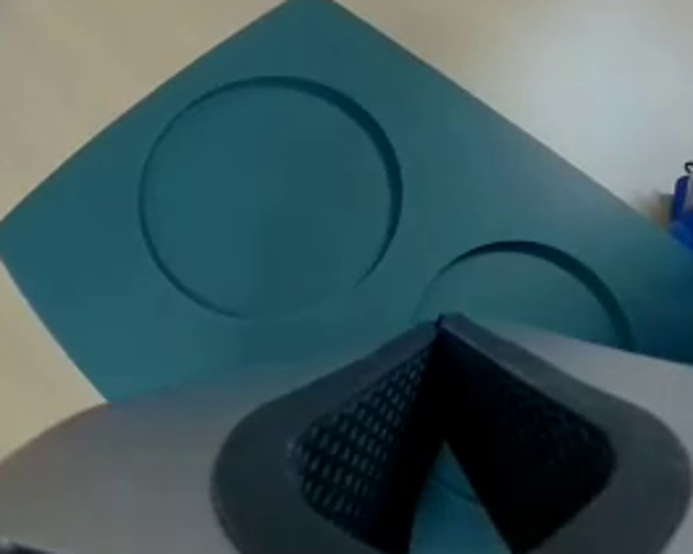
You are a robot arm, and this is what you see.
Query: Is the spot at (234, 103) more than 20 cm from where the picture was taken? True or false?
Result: false
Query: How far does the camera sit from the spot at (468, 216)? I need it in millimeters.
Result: 123 mm
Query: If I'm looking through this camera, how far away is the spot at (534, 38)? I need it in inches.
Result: 8.9 in
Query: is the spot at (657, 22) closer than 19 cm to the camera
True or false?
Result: false
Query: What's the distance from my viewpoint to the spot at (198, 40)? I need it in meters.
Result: 0.202 m
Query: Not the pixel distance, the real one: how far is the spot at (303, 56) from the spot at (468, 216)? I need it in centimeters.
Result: 8.3 cm
